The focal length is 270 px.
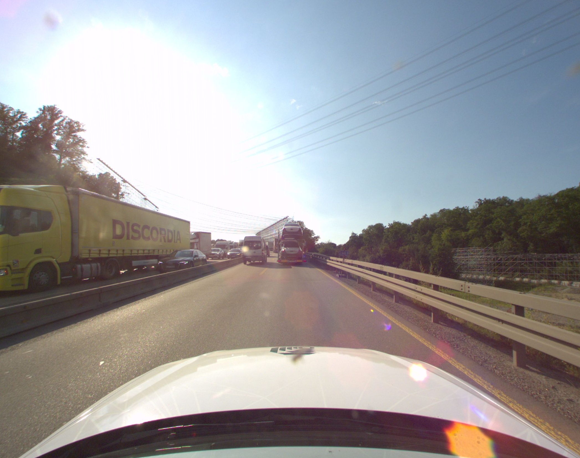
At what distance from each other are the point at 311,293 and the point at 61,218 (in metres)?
10.1

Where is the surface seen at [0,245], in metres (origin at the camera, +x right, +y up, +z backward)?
(-8.94, -0.51, -8.27)

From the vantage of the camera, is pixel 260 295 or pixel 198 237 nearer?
pixel 260 295

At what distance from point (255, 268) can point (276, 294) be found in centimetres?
1135

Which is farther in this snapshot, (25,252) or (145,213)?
(145,213)

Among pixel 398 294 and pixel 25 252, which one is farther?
pixel 25 252

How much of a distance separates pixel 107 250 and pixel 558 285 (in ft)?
347

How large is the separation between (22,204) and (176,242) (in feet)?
41.7

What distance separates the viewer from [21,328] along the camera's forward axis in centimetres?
476

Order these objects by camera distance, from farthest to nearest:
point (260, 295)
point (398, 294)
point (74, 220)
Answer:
point (74, 220) → point (260, 295) → point (398, 294)

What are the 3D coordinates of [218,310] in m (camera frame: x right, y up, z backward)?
(-1.76, -1.98, -6.49)

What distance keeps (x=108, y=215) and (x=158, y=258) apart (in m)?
5.78

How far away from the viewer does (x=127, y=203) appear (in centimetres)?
1499

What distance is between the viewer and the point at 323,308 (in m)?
6.54

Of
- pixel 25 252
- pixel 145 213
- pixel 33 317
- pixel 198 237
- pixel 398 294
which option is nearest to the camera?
pixel 33 317

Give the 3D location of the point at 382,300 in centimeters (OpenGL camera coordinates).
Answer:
(267, -203, -765)

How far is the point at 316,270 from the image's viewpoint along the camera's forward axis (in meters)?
17.6

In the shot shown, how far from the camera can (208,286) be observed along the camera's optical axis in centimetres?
1049

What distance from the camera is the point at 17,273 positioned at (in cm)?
872

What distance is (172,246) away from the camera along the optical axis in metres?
20.7

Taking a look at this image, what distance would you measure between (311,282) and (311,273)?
445 centimetres

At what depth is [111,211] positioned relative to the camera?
44.2 ft

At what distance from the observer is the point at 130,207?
15.1 metres
